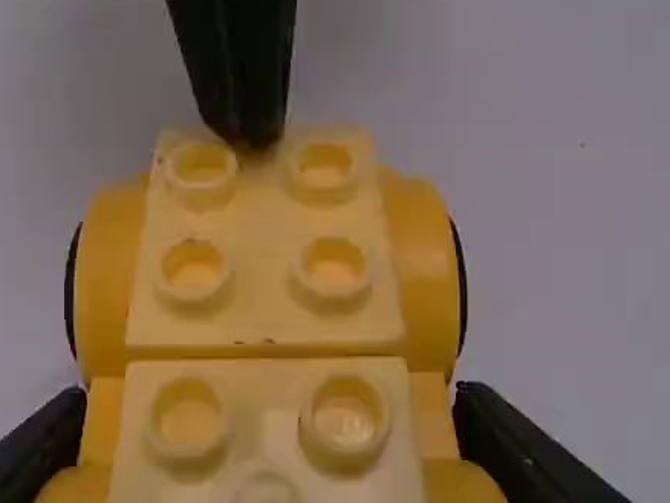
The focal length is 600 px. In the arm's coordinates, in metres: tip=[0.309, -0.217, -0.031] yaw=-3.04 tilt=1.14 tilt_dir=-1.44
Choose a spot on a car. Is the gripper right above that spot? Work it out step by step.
Car: pixel (266, 288)
Going straight down, the gripper lands at: (276, 419)
Offset right in the image ~ 0.002 m
Offset up in the image ~ 0.005 m
Image right, in the arm's axes = (cos(yaw), sin(yaw)) = (cos(-3.04), sin(-3.04)) = (-0.995, -0.101)
Image up, in the arm's axes = (-sin(yaw), cos(yaw)) = (0.101, -0.995)
Move = offset right * image right + offset up * image up = 0.002 * (-0.995, -0.101) + 0.005 * (0.101, -0.995) = (-0.001, -0.005) m
Goal = tip + move = (0.309, -0.217) + (-0.001, -0.005) = (0.308, -0.222) m
Distance to move = sqrt((-0.001)**2 + (-0.005)**2) = 0.005 m
Lined up (within 0.02 m)? 0.005 < 0.02, so yes
